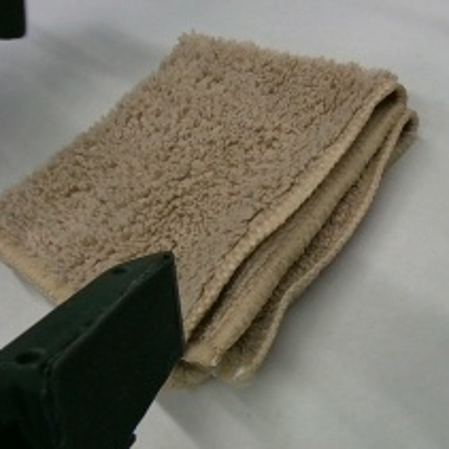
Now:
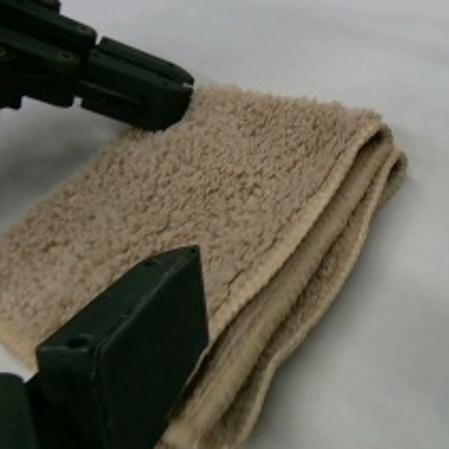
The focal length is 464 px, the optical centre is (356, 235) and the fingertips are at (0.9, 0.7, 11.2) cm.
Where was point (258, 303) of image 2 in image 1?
[275, 240]
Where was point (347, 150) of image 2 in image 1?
[365, 106]
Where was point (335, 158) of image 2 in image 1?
[352, 113]
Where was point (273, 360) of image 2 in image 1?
[287, 293]
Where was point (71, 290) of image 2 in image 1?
[94, 230]
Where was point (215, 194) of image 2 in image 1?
[235, 146]
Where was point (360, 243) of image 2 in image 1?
[372, 192]
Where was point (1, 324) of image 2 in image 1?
[26, 260]
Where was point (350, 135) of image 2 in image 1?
[367, 92]
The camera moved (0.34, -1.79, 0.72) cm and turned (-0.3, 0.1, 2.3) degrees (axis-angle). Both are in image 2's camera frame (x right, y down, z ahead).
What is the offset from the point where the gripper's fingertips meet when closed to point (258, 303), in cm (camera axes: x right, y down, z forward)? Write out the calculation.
In image 1: (275, 240)
Lens distortion: small
Without the rotation = (275, 240) rotated by (0.3, -0.1, -2.3) degrees = (274, 241)
Shift in y = 241 - 303 = -62 px
Pixels from centre = 241 - 235 = 6 px
Depth = (focal length × move down - pixels from centre × move ahead) / shift = (464 × (-1.79) - 6 × 0.72) / (-62) = (-830.56 - 4.32) / (-62) = -834.88 / (-62) = 13.5 cm
Right of the camera = (x - centre x) × depth / focal length = (258 - 356) × 13.5 / 464 = -2.9 cm
Down from the camera = (y - centre y) × depth / focal length = (303 - 235) × 13.5 / 464 = 2.0 cm
From the fingertips = (right, down, depth) - fingertips = (-2.9, 2.0, 13.5) - (0.9, 0.7, 11.2) = (-3.8, 1.3, 2.3) cm
Between the fingers? no
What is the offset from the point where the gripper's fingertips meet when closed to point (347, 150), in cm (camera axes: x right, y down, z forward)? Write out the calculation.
In image 1: (365, 106)
Lens distortion: small
Without the rotation = (365, 106) rotated by (0.3, -0.1, -2.3) degrees = (359, 103)
Shift in y = 103 - 150 = -47 px
Pixels from centre = 103 - 235 = -132 px
Depth = (focal length × move down - pixels from centre × move ahead) / shift = (464 × (-1.79) - (-132) × 0.72) / (-47) = (-830.56 - (-95.04)) / (-47) = -735.52 / (-47) = 15.6 cm
Right of the camera = (x - centre x) × depth / focal length = (347 - 356) × 15.6 / 464 = -0.3 cm
Down from the camera = (y - centre y) × depth / focal length = (150 - 235) × 15.6 / 464 = -2.9 cm
From the fingertips = (right, down, depth) - fingertips = (-0.3, -2.9, 15.6) - (0.9, 0.7, 11.2) = (-1.2, -3.6, 4.4) cm
Between the fingers? no
